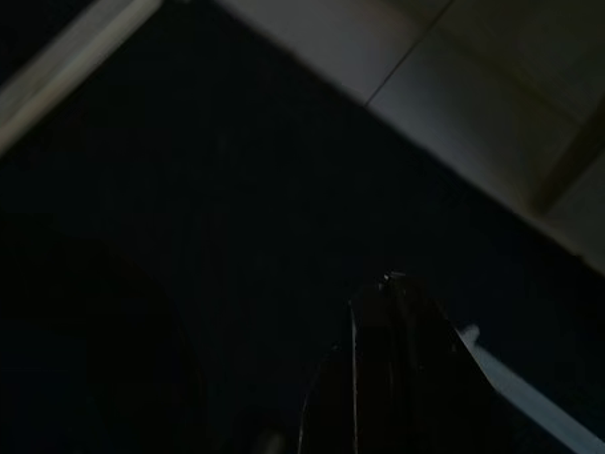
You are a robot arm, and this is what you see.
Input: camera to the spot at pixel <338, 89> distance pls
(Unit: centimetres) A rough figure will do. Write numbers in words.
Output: Seventy-one centimetres.
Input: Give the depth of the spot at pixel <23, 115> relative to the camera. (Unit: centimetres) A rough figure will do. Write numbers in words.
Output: Seventy-three centimetres.
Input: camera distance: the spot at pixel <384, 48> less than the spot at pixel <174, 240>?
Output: No.
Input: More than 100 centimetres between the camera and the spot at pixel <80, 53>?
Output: No.
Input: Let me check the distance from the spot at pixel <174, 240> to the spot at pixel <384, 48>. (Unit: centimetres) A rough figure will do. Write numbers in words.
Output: Forty-two centimetres.
